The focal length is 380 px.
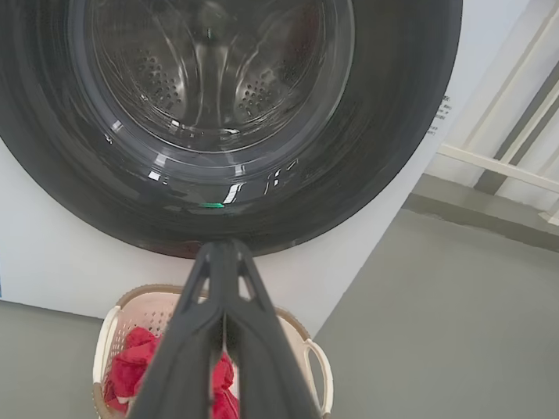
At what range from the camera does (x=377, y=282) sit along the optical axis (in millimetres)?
1062

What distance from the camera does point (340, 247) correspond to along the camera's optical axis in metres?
0.574

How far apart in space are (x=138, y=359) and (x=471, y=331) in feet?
2.911

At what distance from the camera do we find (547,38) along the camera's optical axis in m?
1.480

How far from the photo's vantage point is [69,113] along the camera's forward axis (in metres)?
0.397

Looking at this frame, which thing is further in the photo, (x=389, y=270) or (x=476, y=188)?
(x=476, y=188)

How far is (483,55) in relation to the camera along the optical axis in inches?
18.16

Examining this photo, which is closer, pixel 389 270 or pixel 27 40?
pixel 27 40

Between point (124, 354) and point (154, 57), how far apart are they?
1.235ft

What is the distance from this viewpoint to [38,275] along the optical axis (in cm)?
53.4

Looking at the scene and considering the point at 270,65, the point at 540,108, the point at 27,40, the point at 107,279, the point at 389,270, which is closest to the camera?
the point at 27,40

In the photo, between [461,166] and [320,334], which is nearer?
[320,334]

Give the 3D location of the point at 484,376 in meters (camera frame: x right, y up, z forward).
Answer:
(0.457, -0.376, 0.897)

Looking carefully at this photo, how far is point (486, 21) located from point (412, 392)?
2.158 feet

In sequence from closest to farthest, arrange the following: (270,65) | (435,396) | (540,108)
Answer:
1. (270,65)
2. (435,396)
3. (540,108)

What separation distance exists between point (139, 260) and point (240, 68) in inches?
12.05

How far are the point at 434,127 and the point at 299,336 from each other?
0.345 m

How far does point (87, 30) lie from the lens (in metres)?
0.394

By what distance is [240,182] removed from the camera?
19.49 inches

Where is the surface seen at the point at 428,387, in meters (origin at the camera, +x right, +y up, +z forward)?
(0.303, -0.364, 0.805)

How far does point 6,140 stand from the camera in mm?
388

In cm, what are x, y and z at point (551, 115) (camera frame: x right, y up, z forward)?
(105.5, 36.6, 161.0)

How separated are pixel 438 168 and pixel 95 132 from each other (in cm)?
163.2
